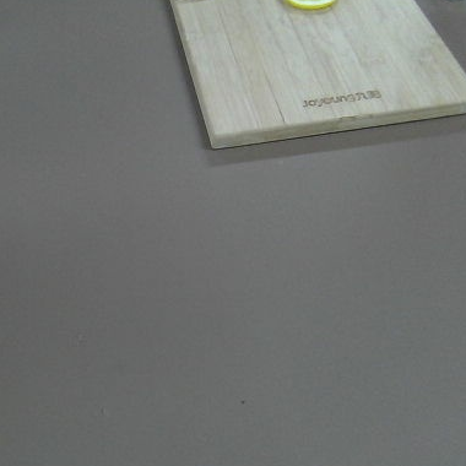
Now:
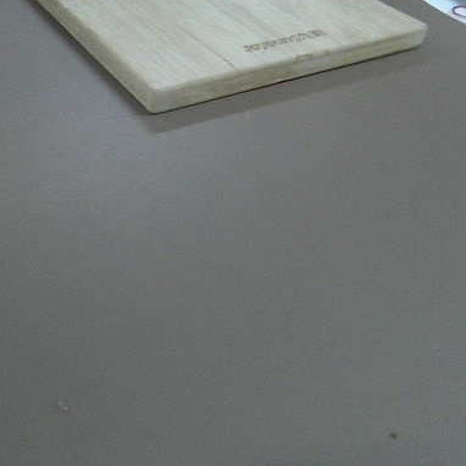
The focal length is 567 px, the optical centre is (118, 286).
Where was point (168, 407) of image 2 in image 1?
[132, 353]
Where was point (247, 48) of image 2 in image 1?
[305, 103]
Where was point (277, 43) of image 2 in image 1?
[333, 101]
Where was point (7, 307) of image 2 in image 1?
[72, 274]
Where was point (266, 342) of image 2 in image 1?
[203, 332]
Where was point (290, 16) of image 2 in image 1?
[362, 71]
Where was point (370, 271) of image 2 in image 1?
[295, 303]
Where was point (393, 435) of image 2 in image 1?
[243, 402]
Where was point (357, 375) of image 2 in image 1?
[244, 365]
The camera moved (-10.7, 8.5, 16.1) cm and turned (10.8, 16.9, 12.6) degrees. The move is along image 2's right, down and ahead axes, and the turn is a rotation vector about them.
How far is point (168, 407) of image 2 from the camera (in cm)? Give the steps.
Same point in image 1: (132, 353)
Lens distortion: small
Without the rotation = (132, 353) rotated by (-10.8, -16.9, -12.6) degrees = (-13, 484)
Shift in x = -13 - 168 = -181 px
Pixels from centre = -13 - 118 = -131 px
Depth = (focal length × move right - pixels from centre × move ahead) / shift = (567 × (-10.7) - (-131) × 16.1) / (-181) = (-6066.9 - (-2109.1)) / (-181) = -3957.8 / (-181) = 21.9 cm
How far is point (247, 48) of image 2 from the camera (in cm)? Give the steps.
Same point in image 1: (305, 103)
Lens distortion: small
Without the rotation = (305, 103) rotated by (-10.8, -16.9, -12.6) degrees = (99, 205)
Shift in y = 205 - 48 = 157 px
Pixels from centre = 205 - 286 = -81 px
Depth = (focal length × move down - pixels from centre × move ahead) / shift = (567 × 8.5 - (-81) × 16.1) / 157 = (4819.5 - (-1304.1)) / 157 = 6123.6 / 157 = 39.0 cm
